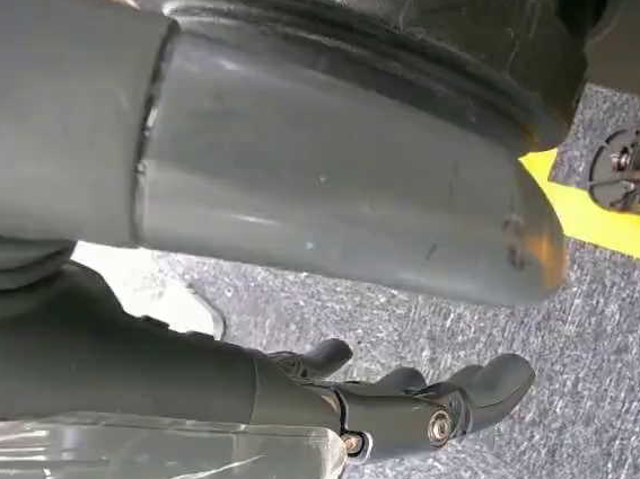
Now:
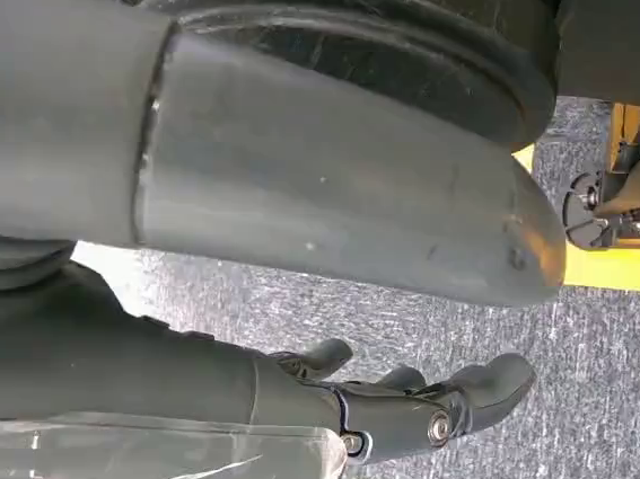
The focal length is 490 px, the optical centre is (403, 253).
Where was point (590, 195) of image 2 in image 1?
[622, 156]
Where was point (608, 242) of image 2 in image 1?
[629, 206]
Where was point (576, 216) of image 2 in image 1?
[604, 173]
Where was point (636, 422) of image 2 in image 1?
[610, 381]
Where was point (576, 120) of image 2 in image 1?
hidden
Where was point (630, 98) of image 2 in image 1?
out of view
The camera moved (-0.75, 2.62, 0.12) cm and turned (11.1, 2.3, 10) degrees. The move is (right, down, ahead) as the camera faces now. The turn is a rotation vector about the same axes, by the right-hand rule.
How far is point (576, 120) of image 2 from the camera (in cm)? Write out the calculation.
Same point in image 1: hidden, so can't triangulate
Depth by eye: about 63.5 cm
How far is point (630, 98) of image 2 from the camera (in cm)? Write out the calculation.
Same point in image 1: out of view, so can't triangulate
Depth by eye: about 20.3 cm
